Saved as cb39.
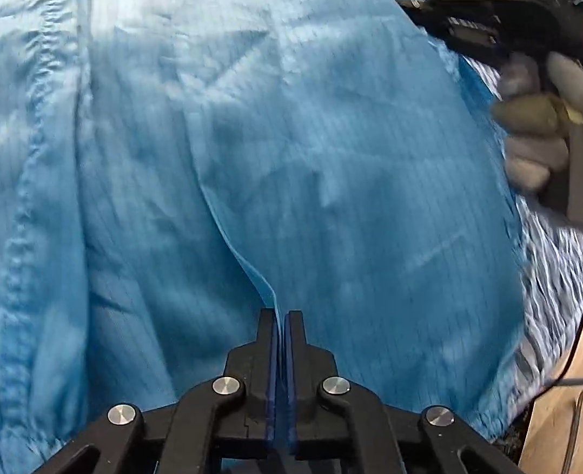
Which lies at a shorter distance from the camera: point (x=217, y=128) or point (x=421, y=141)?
Point (x=217, y=128).
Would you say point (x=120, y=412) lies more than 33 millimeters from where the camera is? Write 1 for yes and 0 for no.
1
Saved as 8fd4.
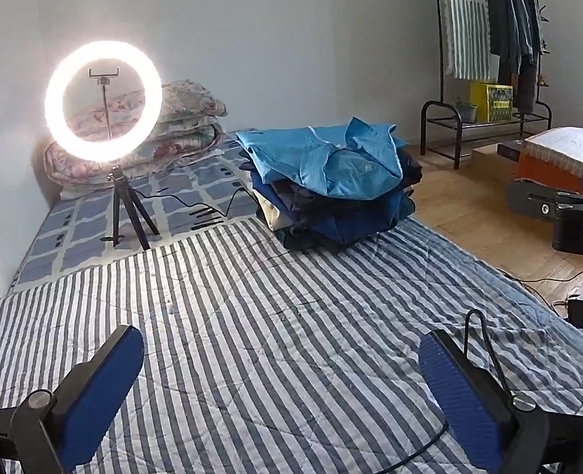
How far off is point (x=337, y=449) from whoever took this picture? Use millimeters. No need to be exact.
319 millimeters.
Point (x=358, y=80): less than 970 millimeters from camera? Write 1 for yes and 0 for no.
0
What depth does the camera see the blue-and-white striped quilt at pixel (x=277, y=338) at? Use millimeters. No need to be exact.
478 millimeters.
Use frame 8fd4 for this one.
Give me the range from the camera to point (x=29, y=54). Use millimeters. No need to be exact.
1003 millimeters.
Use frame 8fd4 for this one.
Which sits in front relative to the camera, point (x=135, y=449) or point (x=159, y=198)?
Point (x=135, y=449).
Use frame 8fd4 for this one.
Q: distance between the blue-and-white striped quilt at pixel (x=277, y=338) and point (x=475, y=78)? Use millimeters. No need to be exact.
2353 millimeters.
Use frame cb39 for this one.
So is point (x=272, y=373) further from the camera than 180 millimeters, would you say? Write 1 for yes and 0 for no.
0
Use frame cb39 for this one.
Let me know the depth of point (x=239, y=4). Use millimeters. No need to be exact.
160 millimeters.
